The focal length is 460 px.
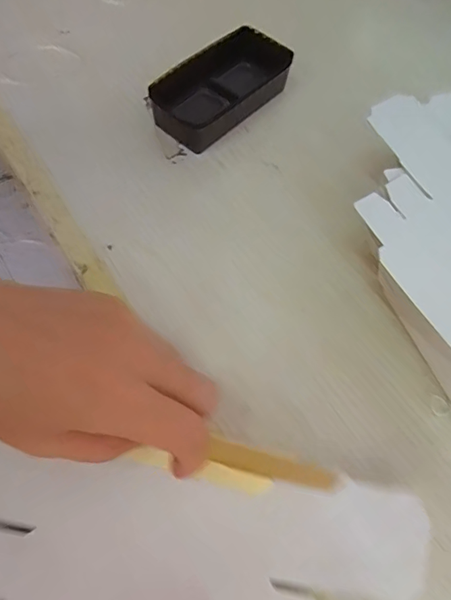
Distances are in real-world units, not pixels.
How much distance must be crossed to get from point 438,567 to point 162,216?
262mm

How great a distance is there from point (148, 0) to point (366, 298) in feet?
1.125

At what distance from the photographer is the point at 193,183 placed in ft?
1.106

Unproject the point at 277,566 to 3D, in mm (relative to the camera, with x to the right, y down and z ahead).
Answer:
(24, 127, 217)

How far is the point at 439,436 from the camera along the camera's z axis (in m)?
0.258

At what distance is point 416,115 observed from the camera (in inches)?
11.92

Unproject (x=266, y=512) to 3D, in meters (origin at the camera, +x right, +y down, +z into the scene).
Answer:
(0.020, 0.103, 0.223)

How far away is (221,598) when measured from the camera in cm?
20.7

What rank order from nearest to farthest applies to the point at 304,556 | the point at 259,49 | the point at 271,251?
the point at 304,556 < the point at 271,251 < the point at 259,49

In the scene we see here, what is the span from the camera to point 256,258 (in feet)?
1.041

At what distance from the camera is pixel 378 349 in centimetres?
28.6

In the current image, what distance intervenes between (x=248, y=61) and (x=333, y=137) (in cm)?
9.3

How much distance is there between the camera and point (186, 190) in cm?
33.5

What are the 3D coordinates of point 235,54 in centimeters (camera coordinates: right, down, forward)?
(0.8, -19.8, 37.0)

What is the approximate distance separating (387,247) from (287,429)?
4.49 inches

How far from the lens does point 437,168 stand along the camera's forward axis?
291mm

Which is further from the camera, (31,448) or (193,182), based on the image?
(193,182)

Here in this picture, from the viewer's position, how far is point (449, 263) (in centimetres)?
26.3

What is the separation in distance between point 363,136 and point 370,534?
0.985 feet

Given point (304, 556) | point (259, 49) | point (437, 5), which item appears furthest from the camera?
point (437, 5)

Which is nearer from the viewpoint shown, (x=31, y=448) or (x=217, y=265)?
(x=31, y=448)

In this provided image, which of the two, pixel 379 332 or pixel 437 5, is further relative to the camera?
pixel 437 5
